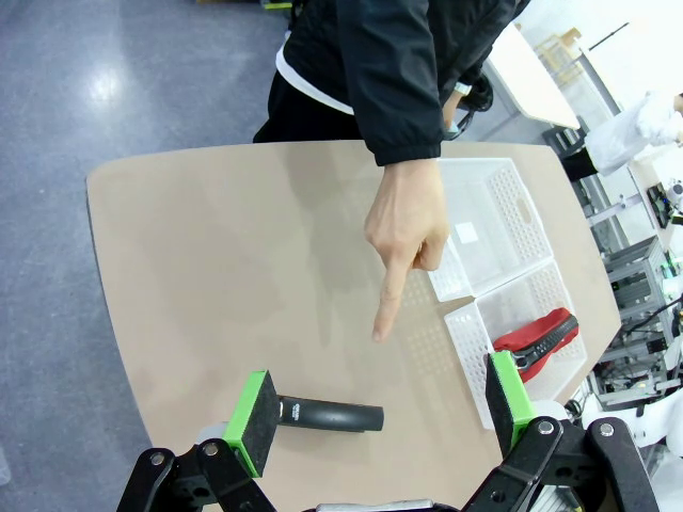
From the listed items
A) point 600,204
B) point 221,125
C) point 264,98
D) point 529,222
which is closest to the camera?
point 529,222

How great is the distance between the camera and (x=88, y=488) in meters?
0.84

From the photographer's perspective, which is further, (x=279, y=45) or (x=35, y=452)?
(x=279, y=45)

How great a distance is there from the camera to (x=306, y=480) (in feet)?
1.27

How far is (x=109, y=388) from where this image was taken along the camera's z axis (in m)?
0.99

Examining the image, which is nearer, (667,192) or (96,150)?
(96,150)

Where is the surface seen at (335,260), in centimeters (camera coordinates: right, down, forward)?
(-0.8, -0.1, 50.2)

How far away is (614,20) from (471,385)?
342.4cm

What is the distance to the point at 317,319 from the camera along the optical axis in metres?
0.46

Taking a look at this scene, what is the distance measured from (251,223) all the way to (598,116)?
337.5cm

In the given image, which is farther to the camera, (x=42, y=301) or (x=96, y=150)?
(x=96, y=150)

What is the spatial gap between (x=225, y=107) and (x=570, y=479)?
68.63 inches

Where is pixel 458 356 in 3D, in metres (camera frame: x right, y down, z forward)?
(0.177, 0.144, 0.558)

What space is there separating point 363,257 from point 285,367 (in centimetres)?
18.8

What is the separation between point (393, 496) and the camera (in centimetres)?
42.9

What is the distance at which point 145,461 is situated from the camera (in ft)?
0.29

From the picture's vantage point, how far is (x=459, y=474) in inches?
19.29

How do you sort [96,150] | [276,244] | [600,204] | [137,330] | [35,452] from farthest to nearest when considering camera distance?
[600,204] → [96,150] → [35,452] → [276,244] → [137,330]

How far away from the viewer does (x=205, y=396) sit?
36.6 cm

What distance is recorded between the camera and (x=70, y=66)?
1212 mm

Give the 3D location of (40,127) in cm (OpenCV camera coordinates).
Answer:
(-114.7, -51.1, 108.7)

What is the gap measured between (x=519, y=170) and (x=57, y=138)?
5.051 ft

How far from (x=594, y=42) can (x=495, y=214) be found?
9.981 ft
